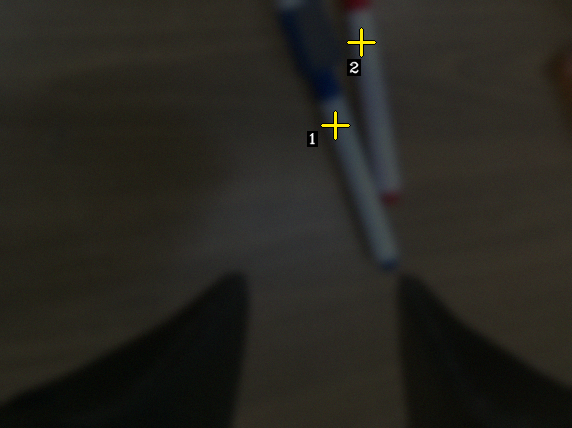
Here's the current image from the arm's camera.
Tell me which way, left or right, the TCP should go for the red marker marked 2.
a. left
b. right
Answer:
b
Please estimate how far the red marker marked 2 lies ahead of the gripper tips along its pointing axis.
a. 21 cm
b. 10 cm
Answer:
b
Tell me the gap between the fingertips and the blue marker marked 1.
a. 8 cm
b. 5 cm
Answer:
a
